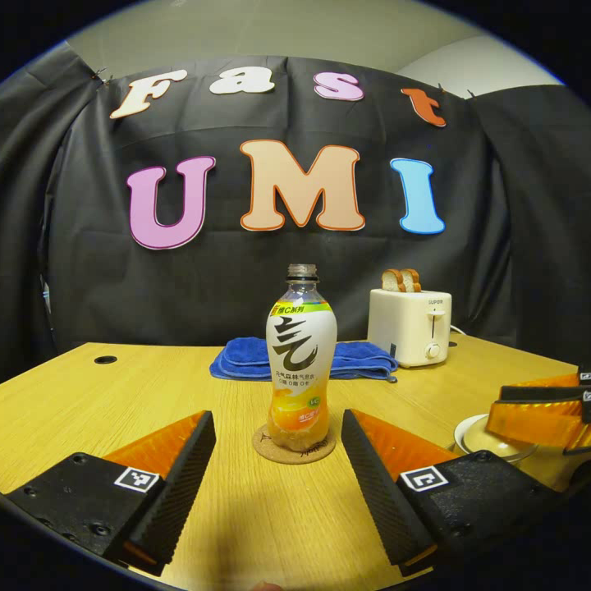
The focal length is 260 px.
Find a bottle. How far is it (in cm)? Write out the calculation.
Location: (300, 325)
Edge pixels: (268, 357), (332, 357)
Apparent size = 332 - 268 = 64 px
Real size ~ 5.4 cm
Distance = focal length * real size / apparent size = 260 * 5.4 / 64 = 21.9 cm
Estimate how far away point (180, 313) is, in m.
0.683
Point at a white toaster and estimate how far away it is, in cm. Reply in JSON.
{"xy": [409, 317], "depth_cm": 44.7}
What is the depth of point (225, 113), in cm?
64.5
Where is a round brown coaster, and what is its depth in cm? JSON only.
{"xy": [267, 448], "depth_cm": 22.8}
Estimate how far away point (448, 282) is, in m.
0.717
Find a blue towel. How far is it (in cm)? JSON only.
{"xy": [362, 359], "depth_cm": 45.4}
